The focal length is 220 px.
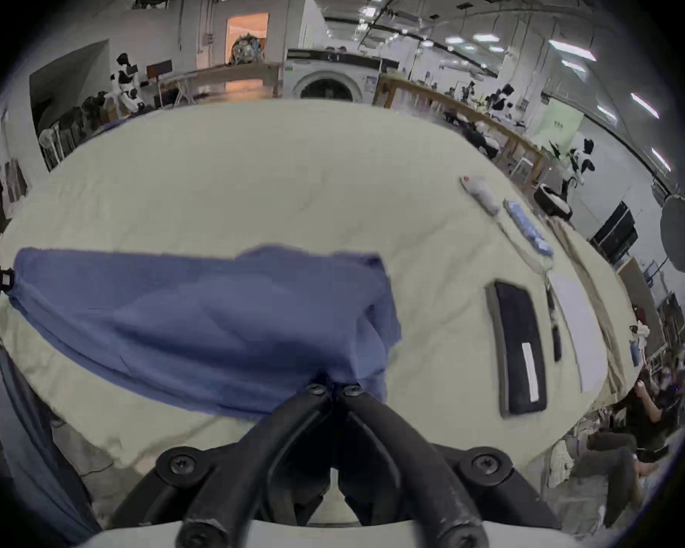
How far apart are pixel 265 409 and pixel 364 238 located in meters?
0.19

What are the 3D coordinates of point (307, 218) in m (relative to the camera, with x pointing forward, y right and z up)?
(0.249, -0.040, 0.066)

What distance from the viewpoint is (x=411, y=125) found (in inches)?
26.49

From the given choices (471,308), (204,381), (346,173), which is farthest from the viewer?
(346,173)

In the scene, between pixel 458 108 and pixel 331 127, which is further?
pixel 458 108

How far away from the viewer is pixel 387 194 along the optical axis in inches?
12.13

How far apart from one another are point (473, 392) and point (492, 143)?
455.2cm

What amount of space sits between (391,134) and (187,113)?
0.76 meters

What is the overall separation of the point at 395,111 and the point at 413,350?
106.8cm

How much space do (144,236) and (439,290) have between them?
35.8 cm

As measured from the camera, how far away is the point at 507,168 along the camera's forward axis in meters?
3.12

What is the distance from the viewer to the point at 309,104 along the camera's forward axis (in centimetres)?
65.1

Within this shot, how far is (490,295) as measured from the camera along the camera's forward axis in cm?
22.1

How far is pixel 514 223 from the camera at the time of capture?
0.36 metres

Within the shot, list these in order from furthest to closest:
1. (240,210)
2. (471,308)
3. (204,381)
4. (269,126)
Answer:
(269,126)
(240,210)
(471,308)
(204,381)

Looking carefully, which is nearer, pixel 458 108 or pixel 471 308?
pixel 471 308

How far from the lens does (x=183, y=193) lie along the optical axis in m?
0.25

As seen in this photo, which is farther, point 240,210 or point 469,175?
point 469,175

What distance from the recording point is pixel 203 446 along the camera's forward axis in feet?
0.33

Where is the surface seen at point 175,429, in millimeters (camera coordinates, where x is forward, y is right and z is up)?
(103, -126, -117)

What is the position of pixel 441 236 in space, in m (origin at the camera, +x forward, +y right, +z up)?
(0.269, 0.132, 0.051)

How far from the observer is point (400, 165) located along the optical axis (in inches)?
15.23

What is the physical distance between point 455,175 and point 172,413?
60.6cm
